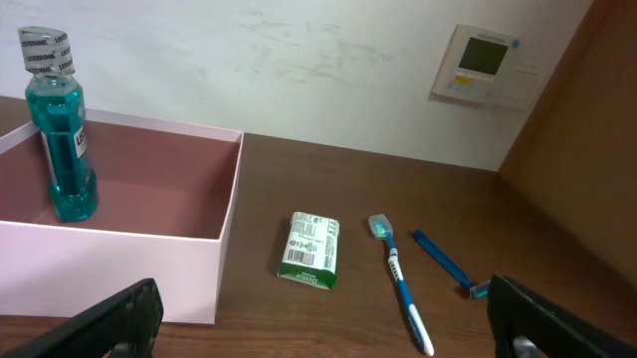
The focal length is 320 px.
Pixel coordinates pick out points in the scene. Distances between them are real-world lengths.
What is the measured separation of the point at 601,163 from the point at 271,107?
0.568 metres

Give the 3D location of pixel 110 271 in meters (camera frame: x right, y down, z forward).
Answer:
(-0.141, 0.065, 0.220)

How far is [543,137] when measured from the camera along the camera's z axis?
0.635 metres

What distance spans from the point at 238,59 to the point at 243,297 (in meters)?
0.407

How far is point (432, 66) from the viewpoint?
1.929 ft

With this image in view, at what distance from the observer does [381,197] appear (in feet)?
1.686

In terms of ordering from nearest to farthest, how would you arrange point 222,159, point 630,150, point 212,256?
point 212,256, point 222,159, point 630,150

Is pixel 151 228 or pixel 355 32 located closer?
pixel 151 228

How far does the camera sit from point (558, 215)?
584 millimetres

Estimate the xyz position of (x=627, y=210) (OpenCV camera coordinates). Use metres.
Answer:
(0.471, 0.049, 0.483)

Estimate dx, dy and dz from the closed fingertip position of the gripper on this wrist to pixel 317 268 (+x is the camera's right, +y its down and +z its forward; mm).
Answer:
(2, 51, 214)

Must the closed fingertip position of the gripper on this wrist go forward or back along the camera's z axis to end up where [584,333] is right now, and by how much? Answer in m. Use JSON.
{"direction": "back", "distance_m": 0.032}

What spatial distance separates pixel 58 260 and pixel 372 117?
1.750 feet

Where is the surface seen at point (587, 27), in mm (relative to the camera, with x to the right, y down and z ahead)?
(486, -269, 571)

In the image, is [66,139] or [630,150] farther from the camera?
[630,150]

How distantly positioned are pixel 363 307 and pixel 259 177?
0.817ft

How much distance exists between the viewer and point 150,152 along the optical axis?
1.240 feet

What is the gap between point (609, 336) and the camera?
2.44 inches

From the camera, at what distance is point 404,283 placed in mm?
340

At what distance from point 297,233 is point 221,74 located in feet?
1.145

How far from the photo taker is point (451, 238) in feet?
1.491

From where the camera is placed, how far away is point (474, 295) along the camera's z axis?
1.156 ft

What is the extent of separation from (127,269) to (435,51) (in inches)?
22.54

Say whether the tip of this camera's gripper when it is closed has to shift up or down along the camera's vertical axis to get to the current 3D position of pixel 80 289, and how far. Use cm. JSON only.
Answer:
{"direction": "down", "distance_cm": 4.5}

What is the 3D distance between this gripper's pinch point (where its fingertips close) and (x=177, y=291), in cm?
18.3

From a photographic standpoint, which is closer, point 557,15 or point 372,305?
point 372,305

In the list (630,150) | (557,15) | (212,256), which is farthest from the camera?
(557,15)
